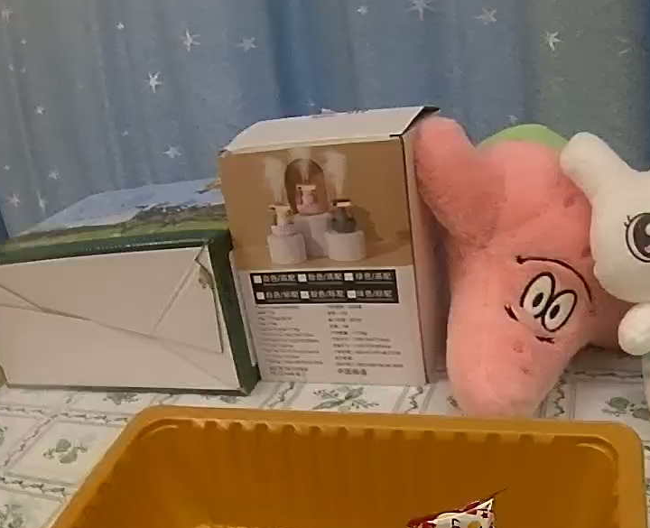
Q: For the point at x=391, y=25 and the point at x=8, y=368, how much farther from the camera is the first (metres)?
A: The camera's distance to the point at x=391, y=25 is greater than its distance to the point at x=8, y=368 by 0.114 m.
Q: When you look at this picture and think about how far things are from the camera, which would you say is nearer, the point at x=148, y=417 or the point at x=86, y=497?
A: Checking the point at x=148, y=417 against the point at x=86, y=497, the one with less depth is the point at x=86, y=497.
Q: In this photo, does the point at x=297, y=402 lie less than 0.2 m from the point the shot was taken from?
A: nope
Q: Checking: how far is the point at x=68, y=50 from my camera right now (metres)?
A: The camera's distance to the point at x=68, y=50 comes out to 0.998 m.
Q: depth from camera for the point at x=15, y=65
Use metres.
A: The point at x=15, y=65 has a depth from the camera of 1.109 m.
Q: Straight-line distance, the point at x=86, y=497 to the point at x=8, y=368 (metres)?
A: As the crow flies, the point at x=86, y=497 to the point at x=8, y=368 is 0.326 m.
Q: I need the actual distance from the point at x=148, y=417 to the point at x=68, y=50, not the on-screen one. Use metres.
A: A string stretched from the point at x=148, y=417 to the point at x=68, y=50 would measure 0.831 m.
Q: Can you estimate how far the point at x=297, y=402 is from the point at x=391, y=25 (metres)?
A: As the crow flies, the point at x=391, y=25 to the point at x=297, y=402 is 0.427 m.
